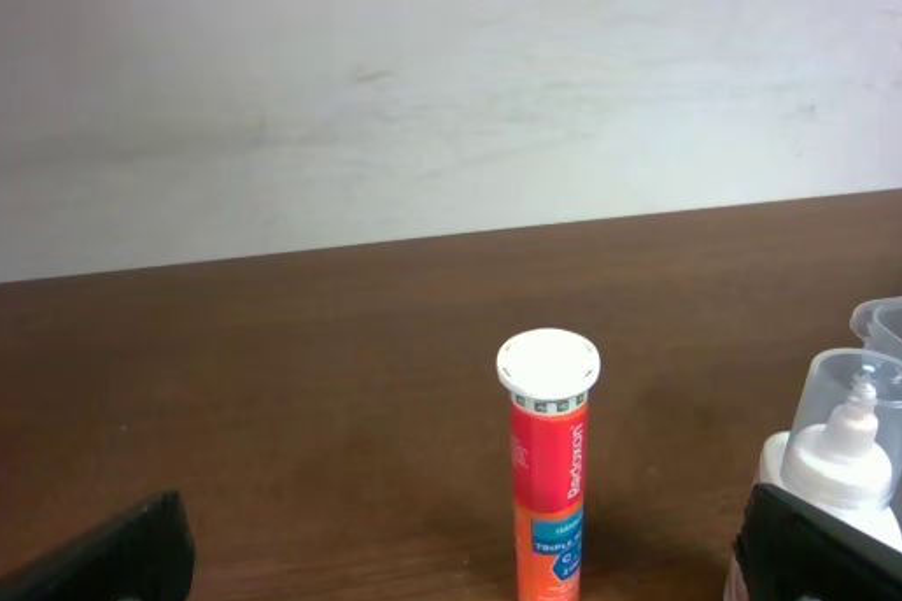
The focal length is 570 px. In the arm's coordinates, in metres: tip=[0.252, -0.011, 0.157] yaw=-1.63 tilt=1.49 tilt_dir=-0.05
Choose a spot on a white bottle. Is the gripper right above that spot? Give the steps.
White bottle: at (832, 461)
Spot straight below the gripper: below the picture
Error right in the picture ≈ 0.115 m
Error up in the picture ≈ 0.072 m
Picture right, in the arm's axes = (cos(yaw), sin(yaw)) = (cos(-1.63), sin(-1.63)) = (-0.059, -0.998)
Picture up, in the arm's axes = (-sin(yaw), cos(yaw)) = (0.998, -0.059)
Move = error right × picture right + error up × picture up = 0.115 × (-0.059, -0.998) + 0.072 × (0.998, -0.059) = (0.065, -0.119) m
Target = tip + move = (0.252, -0.011) + (0.065, -0.119) = (0.317, -0.130) m
Length of the move = √(0.065² + (-0.119)²) = 0.136 m
Lined up (within 0.02 m)? 0.136 ≥ 0.02, so no
